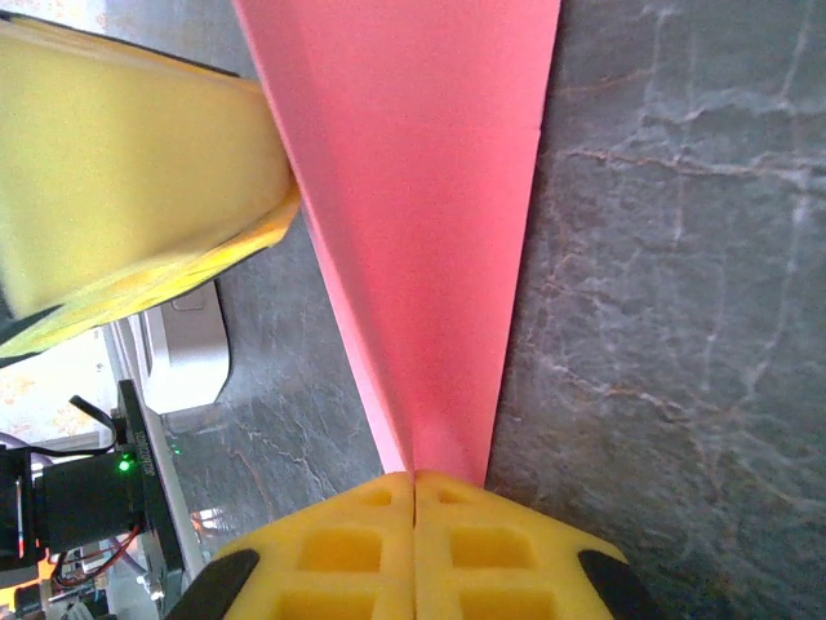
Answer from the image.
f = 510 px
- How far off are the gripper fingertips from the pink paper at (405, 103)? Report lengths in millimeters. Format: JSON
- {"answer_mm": 68}
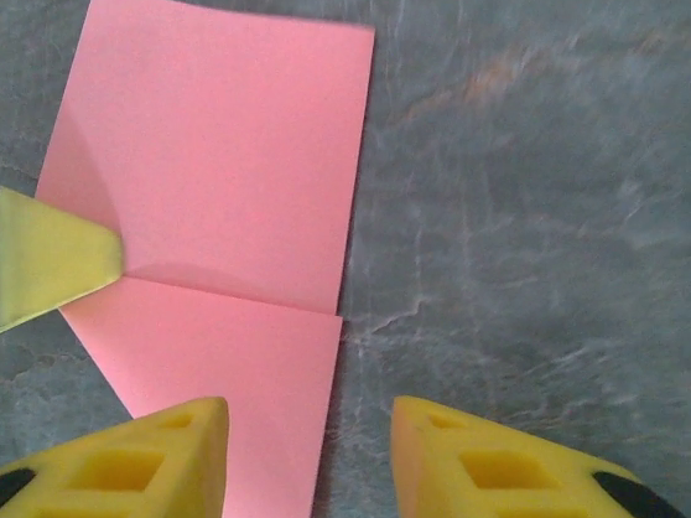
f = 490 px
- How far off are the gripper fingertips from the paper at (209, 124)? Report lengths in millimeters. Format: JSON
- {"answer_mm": 122}
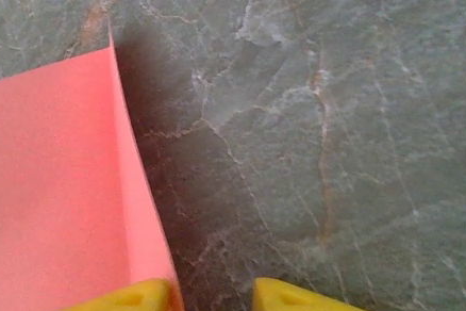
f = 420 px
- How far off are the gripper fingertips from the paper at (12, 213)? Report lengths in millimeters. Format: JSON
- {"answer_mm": 72}
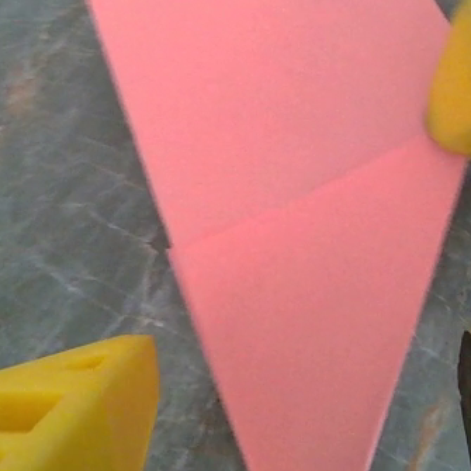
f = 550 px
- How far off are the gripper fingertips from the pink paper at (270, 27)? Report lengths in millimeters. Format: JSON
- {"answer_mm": 112}
